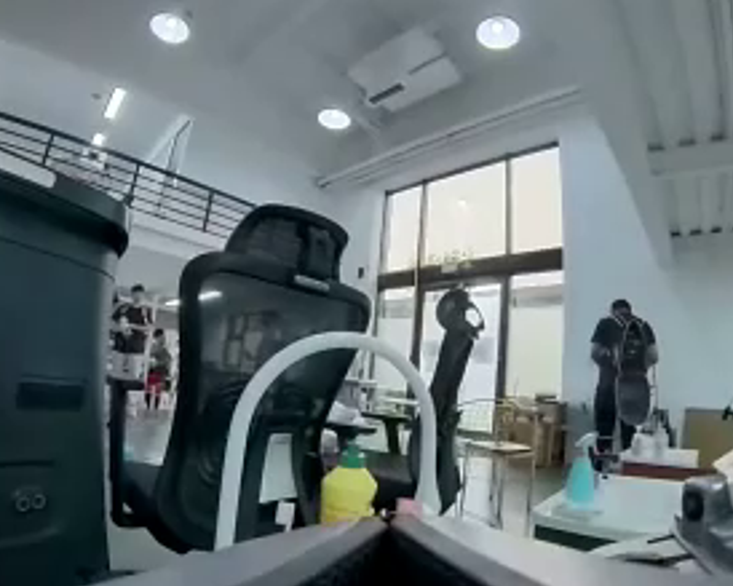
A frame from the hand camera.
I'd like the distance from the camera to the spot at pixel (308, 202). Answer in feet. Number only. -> 22.7
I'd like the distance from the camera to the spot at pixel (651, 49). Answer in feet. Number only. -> 5.7
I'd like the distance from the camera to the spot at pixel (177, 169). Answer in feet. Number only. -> 18.1
